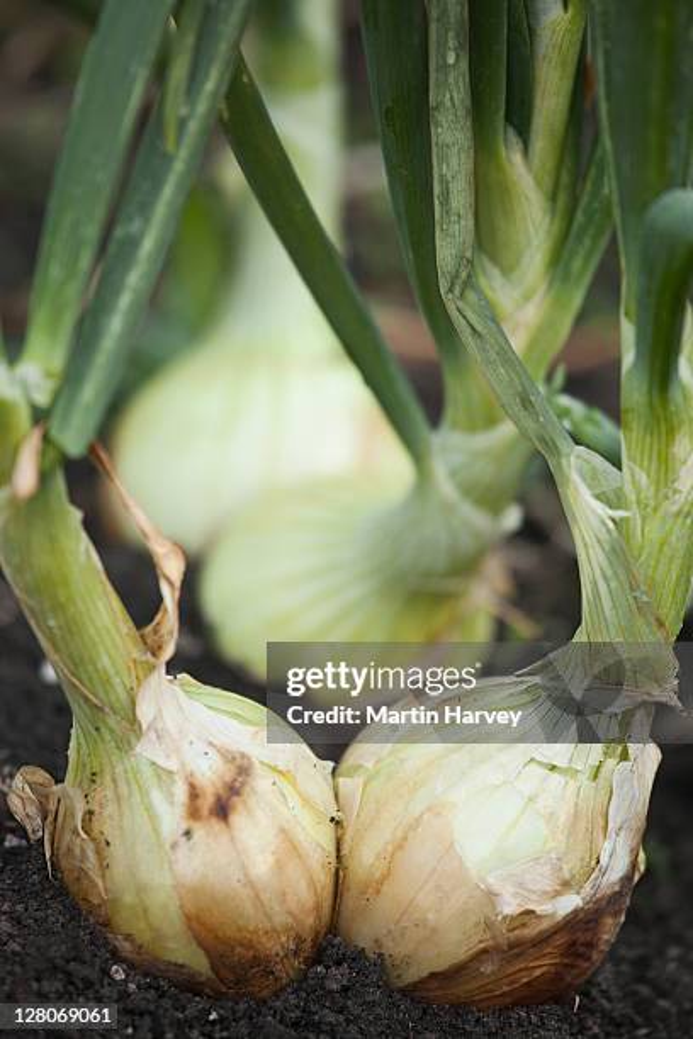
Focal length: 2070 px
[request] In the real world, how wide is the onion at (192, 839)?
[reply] about 75 millimetres
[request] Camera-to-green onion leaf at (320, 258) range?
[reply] about 656 millimetres
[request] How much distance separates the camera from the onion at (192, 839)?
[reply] about 571 millimetres
